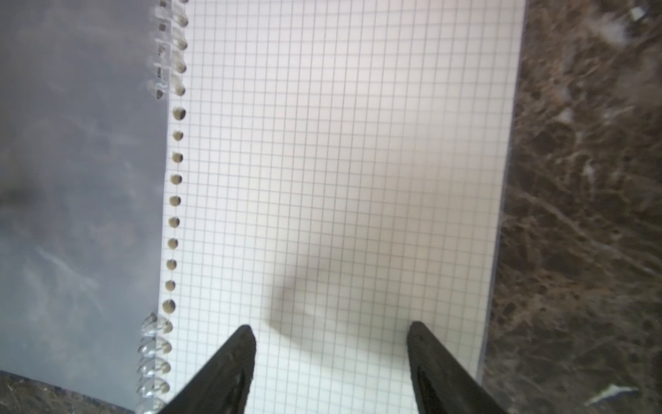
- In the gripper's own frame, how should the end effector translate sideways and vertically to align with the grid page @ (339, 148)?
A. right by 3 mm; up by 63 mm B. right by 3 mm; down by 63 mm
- A.
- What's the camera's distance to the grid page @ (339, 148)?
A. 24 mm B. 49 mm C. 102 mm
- C.
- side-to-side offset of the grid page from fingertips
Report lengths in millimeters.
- Right by 3 mm.
